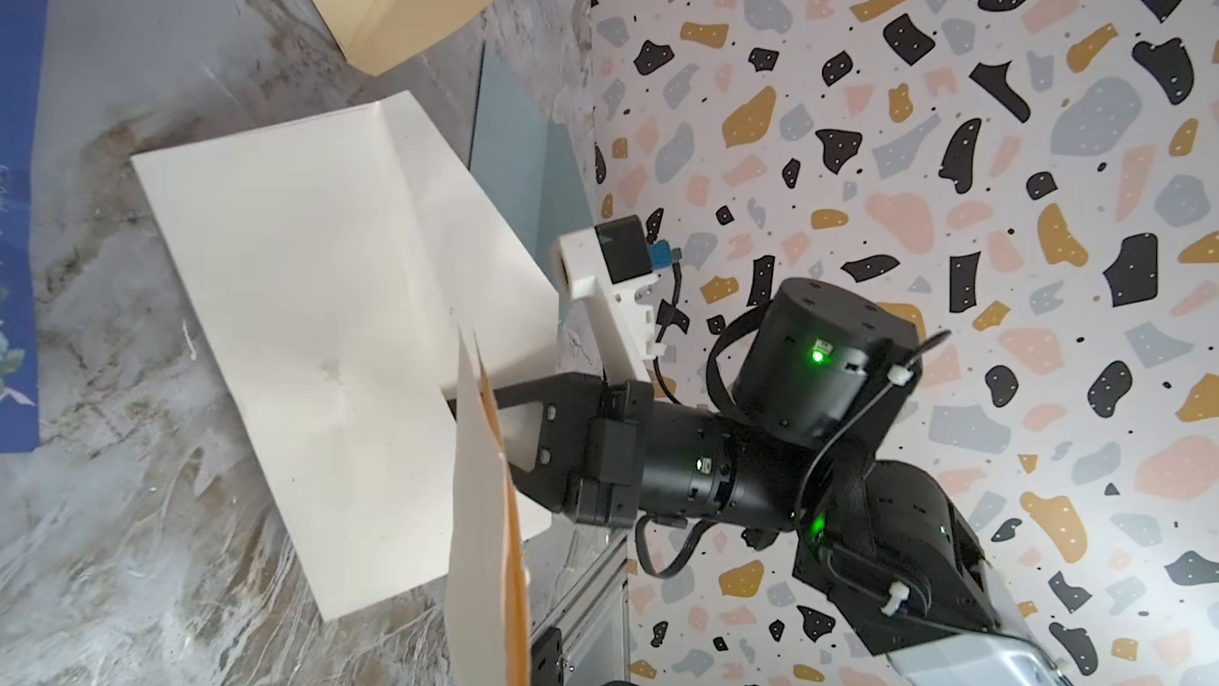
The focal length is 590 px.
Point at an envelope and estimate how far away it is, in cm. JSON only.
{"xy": [344, 250], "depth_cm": 27.0}
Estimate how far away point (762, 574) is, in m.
0.716
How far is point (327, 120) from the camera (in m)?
0.256
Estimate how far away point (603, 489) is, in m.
0.273
